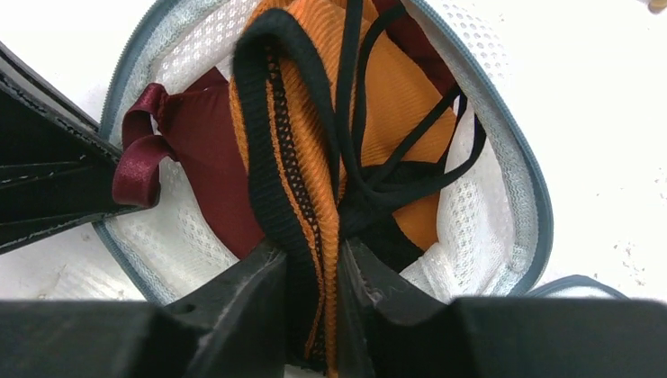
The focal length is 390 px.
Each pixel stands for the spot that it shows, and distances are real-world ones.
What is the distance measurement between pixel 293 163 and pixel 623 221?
23.9 cm

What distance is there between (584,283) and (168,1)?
26.0cm

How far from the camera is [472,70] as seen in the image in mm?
115

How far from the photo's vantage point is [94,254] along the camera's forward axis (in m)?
0.201

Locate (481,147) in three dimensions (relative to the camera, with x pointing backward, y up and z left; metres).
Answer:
(-0.130, 0.014, -0.048)

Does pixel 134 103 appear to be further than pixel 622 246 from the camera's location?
No

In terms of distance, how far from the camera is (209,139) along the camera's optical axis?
0.475 feet

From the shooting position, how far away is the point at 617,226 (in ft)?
0.811

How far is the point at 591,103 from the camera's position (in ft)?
0.864

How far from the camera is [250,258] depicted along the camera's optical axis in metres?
0.107

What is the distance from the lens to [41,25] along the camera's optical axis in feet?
0.729

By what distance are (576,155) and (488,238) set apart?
156mm

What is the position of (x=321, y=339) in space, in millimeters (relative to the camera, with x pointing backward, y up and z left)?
(-118, -46, 4)

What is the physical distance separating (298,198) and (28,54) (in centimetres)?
21.5

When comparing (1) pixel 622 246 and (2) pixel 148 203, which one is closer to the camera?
(2) pixel 148 203

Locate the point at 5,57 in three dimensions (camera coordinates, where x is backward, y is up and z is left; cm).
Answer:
(-11.2, 3.9, 9.8)

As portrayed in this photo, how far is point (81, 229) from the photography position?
20.3cm

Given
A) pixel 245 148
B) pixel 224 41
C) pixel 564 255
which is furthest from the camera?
pixel 564 255

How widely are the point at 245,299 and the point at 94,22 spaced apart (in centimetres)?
23.0

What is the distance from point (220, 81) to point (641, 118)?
27.7 cm

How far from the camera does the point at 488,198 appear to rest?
137 millimetres

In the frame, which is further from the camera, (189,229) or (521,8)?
(521,8)

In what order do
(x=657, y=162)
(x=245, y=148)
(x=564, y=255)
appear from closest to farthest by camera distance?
(x=245, y=148) → (x=564, y=255) → (x=657, y=162)
